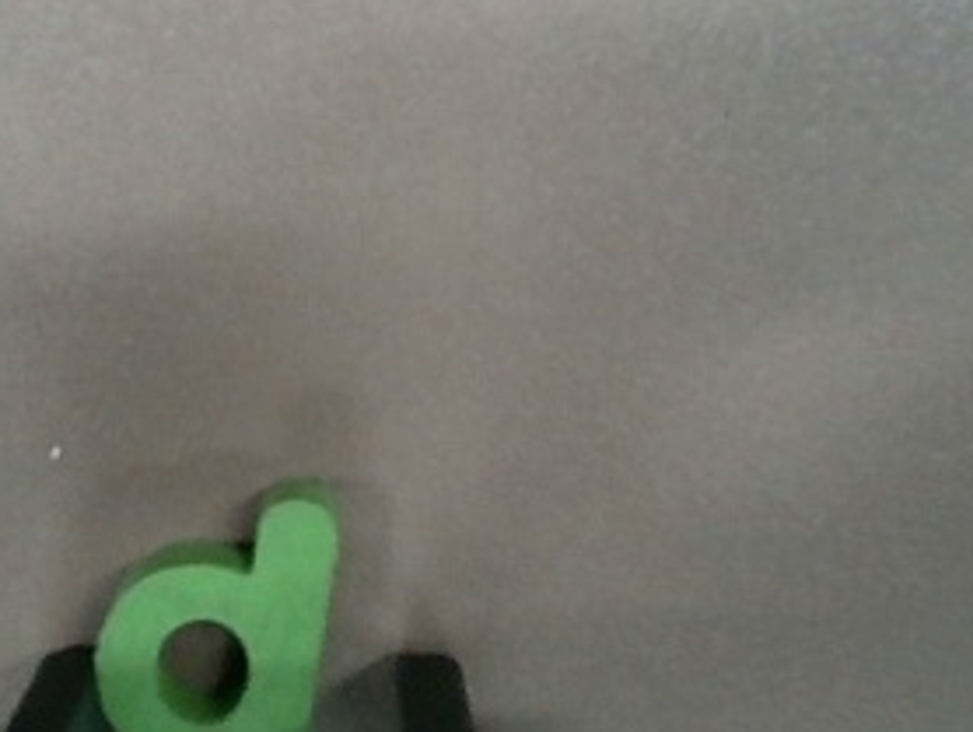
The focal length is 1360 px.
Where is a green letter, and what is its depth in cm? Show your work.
Position in the image: (267, 600)
Edges: (117, 605), (324, 638)
Span in the image = sqrt((324 - 117)^2 + (638 - 605)^2) = 210 px
Real span ≈ 2.3 cm
Depth = focal length * real span / span in the image = 1360 * 2.3 / 210 = 14.9 cm
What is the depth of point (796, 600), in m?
0.151
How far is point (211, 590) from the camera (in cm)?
14.5
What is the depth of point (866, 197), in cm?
14.4
